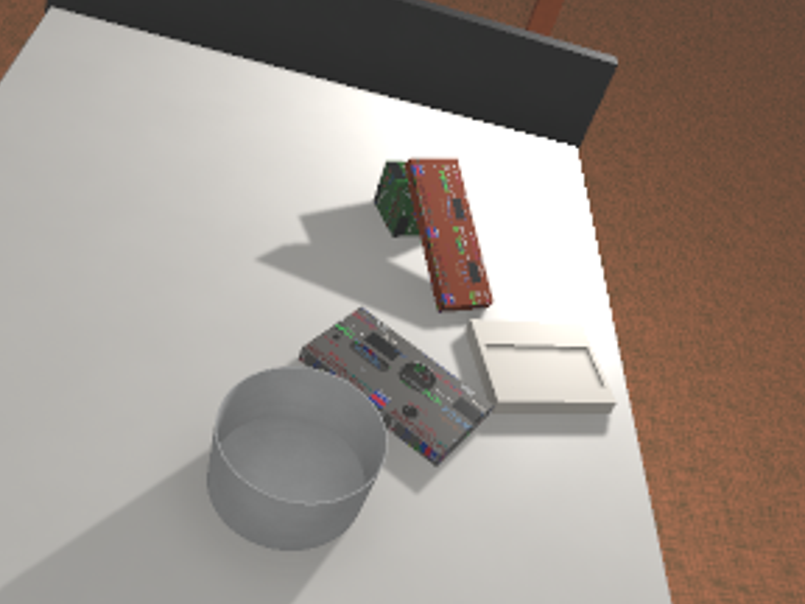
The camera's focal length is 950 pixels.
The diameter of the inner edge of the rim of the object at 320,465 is 124 millimeters.
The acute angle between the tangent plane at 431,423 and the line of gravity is 88°.
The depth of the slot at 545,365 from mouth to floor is 3 millimeters.
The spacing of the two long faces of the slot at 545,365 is 52 millimeters.
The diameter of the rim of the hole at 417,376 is 34 millimeters.
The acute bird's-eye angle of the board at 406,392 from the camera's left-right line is 37°.
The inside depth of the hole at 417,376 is 11 millimeters.
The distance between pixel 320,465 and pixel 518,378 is 217 millimeters.
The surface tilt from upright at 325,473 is 90°.
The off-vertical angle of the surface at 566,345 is 84°.
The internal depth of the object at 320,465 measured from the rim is 56 millimeters.
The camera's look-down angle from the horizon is 41°.
